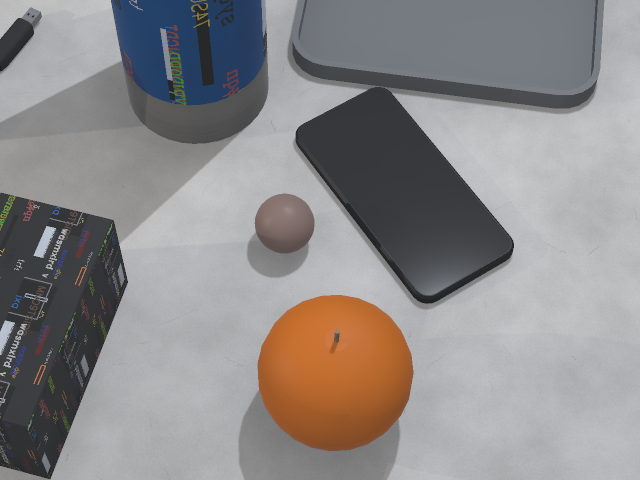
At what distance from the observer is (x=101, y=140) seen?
2.770ft

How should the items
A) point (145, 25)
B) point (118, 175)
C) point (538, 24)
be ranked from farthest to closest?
point (538, 24) > point (118, 175) > point (145, 25)

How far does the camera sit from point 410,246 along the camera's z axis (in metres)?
0.80

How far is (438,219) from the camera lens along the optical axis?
808 millimetres

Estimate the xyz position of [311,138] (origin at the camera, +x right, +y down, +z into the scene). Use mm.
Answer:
(-5, -61, 836)

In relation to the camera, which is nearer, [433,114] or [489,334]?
[489,334]

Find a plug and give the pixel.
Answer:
[17,36]

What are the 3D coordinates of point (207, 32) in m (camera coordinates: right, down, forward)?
(-0.061, -0.113, 0.755)

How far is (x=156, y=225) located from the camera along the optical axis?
81.4cm

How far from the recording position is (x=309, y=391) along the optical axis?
68.8cm

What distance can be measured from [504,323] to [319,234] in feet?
0.39

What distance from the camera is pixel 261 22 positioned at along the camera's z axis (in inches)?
31.19

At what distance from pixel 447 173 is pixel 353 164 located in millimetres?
56

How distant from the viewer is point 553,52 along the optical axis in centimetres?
87.8

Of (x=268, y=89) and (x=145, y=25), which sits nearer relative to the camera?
(x=145, y=25)

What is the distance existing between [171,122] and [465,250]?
0.19 metres

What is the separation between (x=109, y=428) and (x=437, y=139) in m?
0.27

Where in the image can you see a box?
(51, 323)

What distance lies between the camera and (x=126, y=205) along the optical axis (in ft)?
2.69
